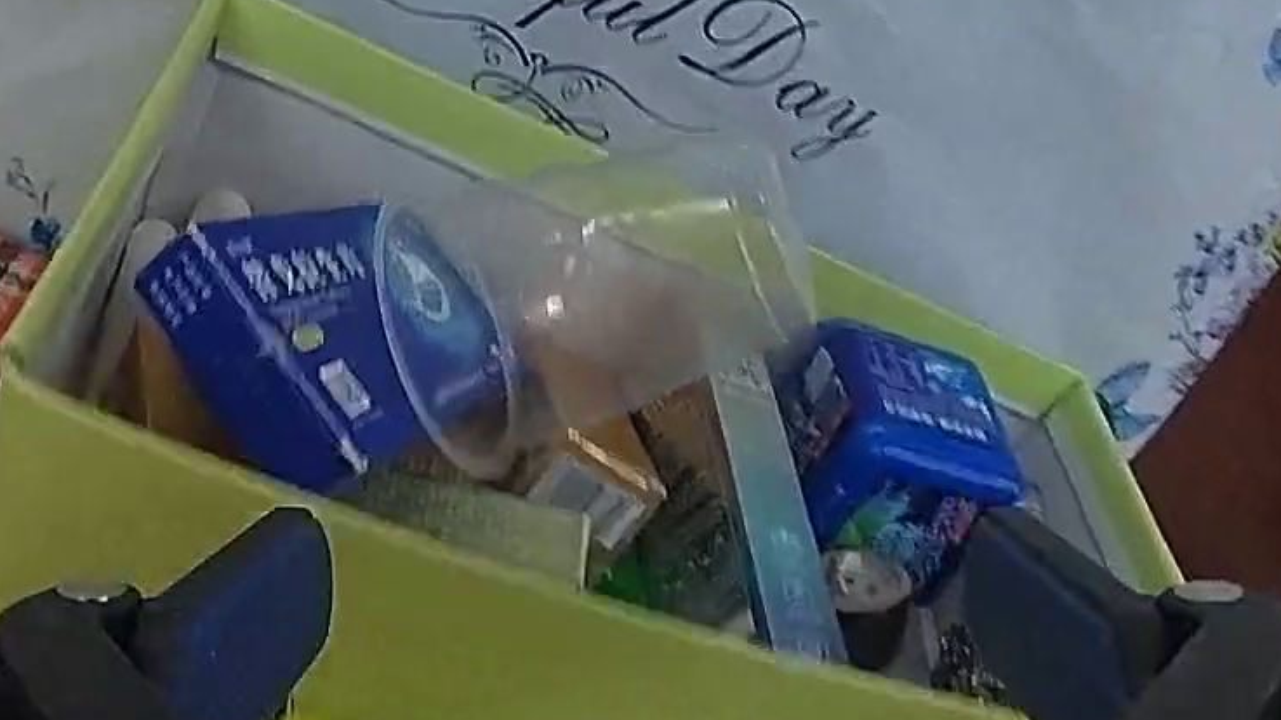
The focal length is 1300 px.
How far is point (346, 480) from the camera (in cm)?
22.5
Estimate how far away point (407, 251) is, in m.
0.31
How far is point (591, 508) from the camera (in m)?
0.29
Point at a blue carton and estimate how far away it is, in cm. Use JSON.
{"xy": [901, 446], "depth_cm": 32.2}
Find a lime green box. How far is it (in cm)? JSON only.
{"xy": [456, 658], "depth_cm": 20.5}
